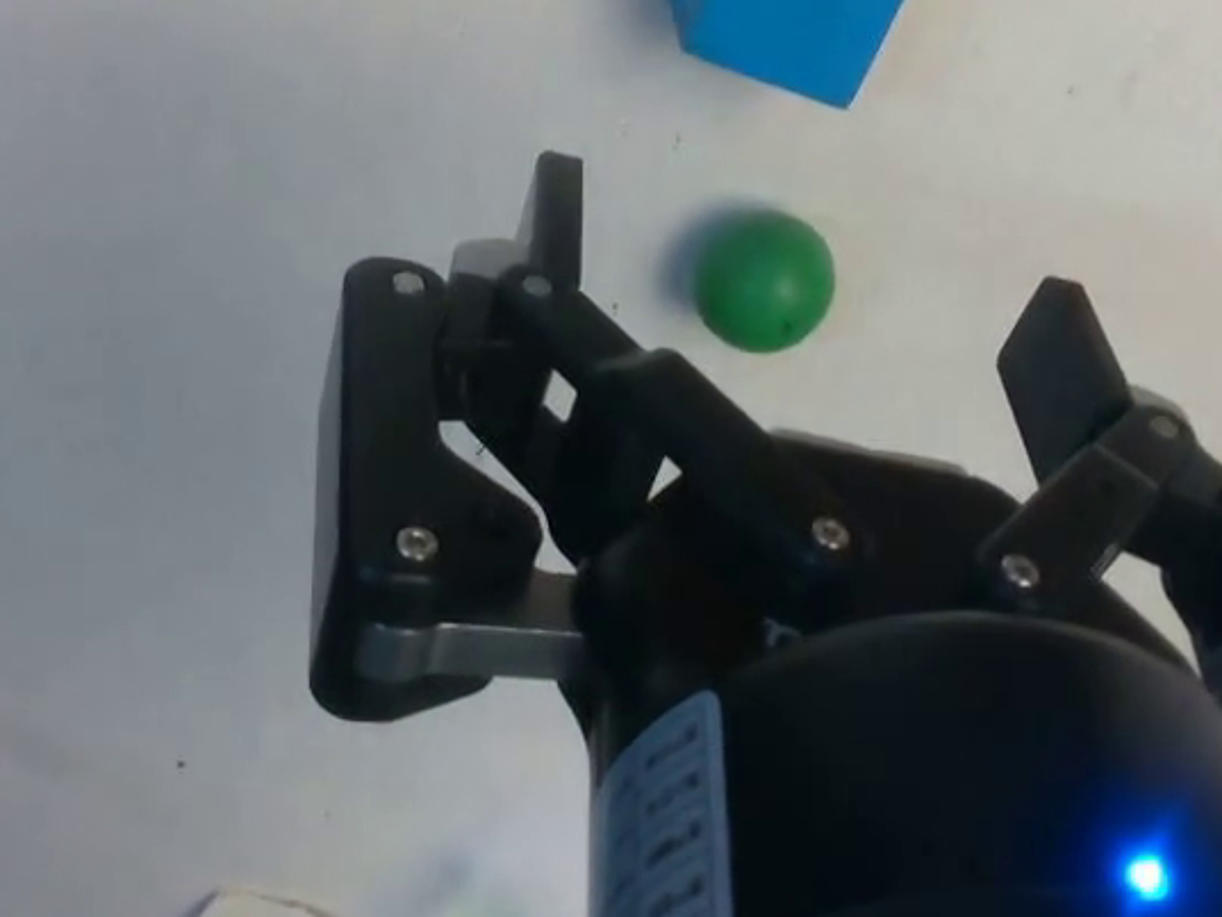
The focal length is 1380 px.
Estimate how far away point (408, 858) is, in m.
0.632
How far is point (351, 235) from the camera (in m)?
0.437
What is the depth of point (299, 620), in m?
0.539
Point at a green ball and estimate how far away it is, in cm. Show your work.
Position in the image: (763, 269)
Edges: (695, 282), (834, 282)
Size in pixels = 834 - 695 = 139 px
Real size: about 4.2 cm
Distance = focal length * real size / size in pixels = 1380 * 4.2 / 139 = 41.7 cm
